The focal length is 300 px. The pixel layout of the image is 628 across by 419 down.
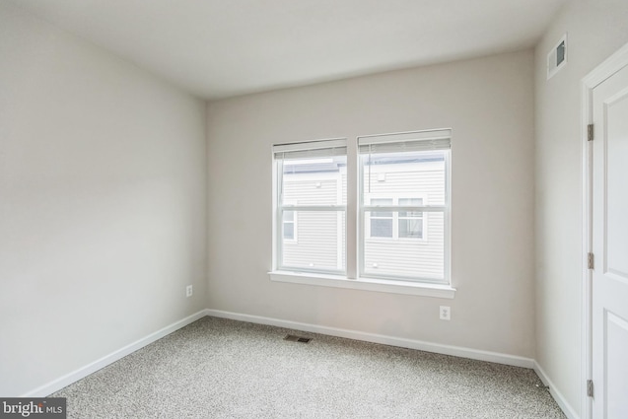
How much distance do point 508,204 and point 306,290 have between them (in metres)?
2.08

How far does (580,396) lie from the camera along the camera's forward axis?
69.6 inches

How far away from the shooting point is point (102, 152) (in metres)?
2.50

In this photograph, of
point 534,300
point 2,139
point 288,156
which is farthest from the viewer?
point 288,156

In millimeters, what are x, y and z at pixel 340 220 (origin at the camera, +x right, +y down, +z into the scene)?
(282, 116, 3204)

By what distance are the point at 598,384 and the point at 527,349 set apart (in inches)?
36.0

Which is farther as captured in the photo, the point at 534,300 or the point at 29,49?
the point at 534,300

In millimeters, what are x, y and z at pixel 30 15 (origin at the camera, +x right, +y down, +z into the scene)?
(-1926, -1316, 2027)

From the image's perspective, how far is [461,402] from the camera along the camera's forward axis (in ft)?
6.70

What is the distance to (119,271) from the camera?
2666 millimetres

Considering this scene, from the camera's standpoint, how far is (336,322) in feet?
10.2

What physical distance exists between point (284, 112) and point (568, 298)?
2910mm

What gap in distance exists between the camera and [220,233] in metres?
3.65

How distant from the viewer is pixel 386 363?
2560 millimetres

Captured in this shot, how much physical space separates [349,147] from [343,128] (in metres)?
0.20

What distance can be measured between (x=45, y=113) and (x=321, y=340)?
294 cm

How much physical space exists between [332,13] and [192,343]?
309 cm

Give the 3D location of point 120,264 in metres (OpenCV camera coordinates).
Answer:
(-1.73, 0.49, 2.68)

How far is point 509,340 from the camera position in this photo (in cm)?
253

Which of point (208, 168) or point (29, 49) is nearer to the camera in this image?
point (29, 49)

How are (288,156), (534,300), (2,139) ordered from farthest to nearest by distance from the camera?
(288,156), (534,300), (2,139)

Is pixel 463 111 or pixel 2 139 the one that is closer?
pixel 2 139

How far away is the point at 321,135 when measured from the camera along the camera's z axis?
316cm
